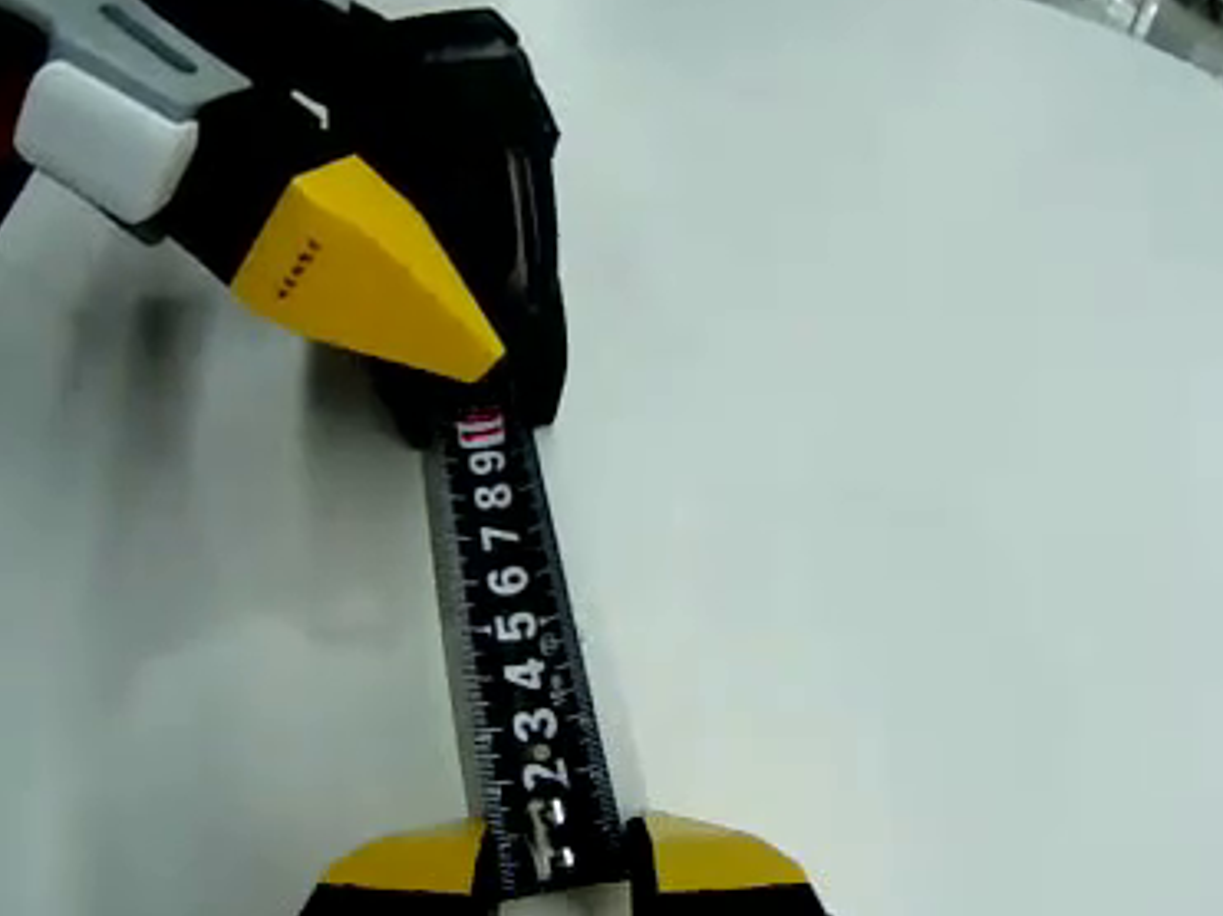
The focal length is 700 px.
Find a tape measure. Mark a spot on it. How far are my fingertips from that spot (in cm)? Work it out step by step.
Where the fingertips would meet: at (555, 814), depth: about 12.5 cm
Tape measure: at (519, 680), depth: about 12.3 cm
Forward = object depth - fingertip depth = 12.3 - 12.5 = -0.2 cm
Right of the fingertips: about -0.7 cm
Down from the fingertips: about -2.8 cm
Total distance = sqrt(forward^2 + right^2 + down^2) = sqrt((-0.2)^2 + (-0.7)^2 + (-2.8)^2) = 2.9 cm
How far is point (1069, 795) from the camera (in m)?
0.118
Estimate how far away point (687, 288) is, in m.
0.195
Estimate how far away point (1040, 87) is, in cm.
29.9
